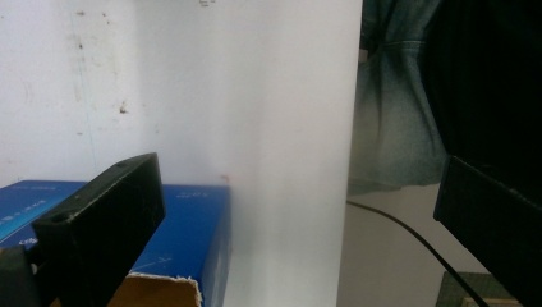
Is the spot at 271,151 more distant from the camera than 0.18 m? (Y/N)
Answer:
Y
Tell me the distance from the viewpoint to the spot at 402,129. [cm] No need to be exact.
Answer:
39
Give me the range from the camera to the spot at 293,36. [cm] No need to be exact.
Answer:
29
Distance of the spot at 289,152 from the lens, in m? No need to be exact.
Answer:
0.32
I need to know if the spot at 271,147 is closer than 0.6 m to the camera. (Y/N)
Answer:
Y
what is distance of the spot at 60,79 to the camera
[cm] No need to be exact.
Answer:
30
